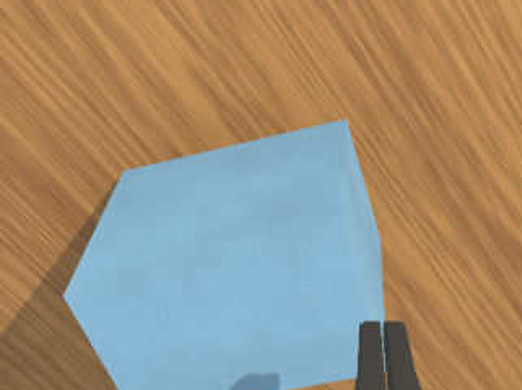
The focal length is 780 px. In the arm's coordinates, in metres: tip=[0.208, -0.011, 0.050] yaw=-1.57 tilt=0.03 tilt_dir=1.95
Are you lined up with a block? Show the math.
Block: pixel (233, 272)
Where the gripper would land: (372, 140)
Error right in the image ≈ -0.032 m
Error up in the image ≈ -0.004 m
Image right, in the arm's axes = (cos(yaw), sin(yaw)) = (cos(-1.57), sin(-1.57)) = (0.001, -1.000)
Image up, in the arm's axes = (-sin(yaw), cos(yaw)) = (1.000, 0.001)
Move = error right × image right + error up × image up = -0.032 × (0.001, -1.000) + (-0.004) × (1.000, 0.001) = (-0.004, 0.032) m
New position = tip + move = (0.208, -0.011) + (-0.004, 0.032) = (0.204, 0.021) m
Length of the move = √((-0.004)² + 0.032²) = 0.032 m
Lined up (within 0.02 m)? 0.032 ≥ 0.02, so no
